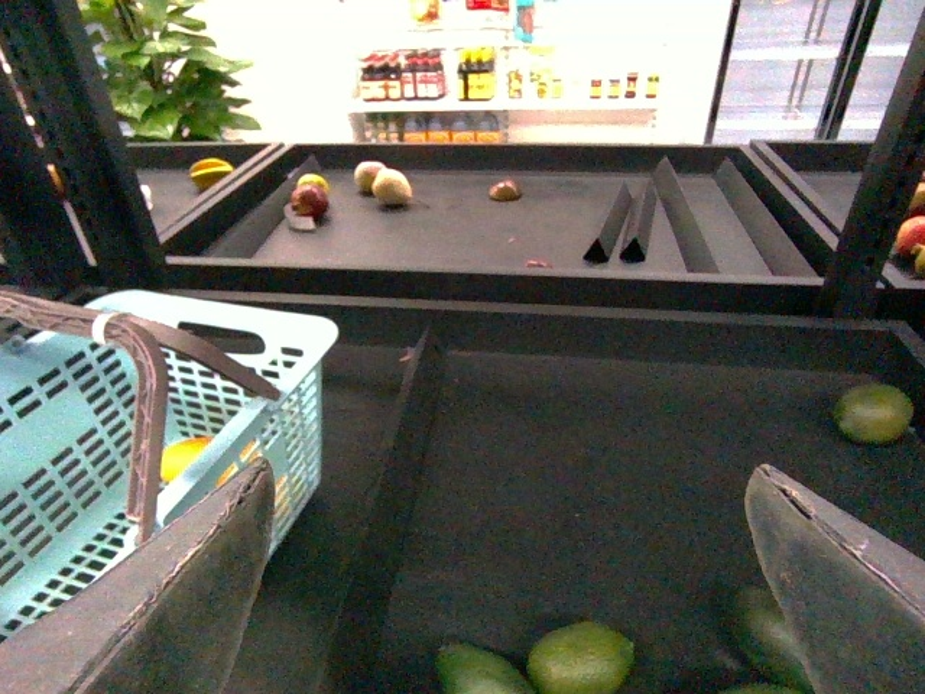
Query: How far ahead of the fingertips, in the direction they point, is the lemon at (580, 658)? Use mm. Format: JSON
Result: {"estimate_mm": 178}
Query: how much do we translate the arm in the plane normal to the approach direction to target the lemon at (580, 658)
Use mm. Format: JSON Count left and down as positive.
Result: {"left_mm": -78, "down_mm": 338}
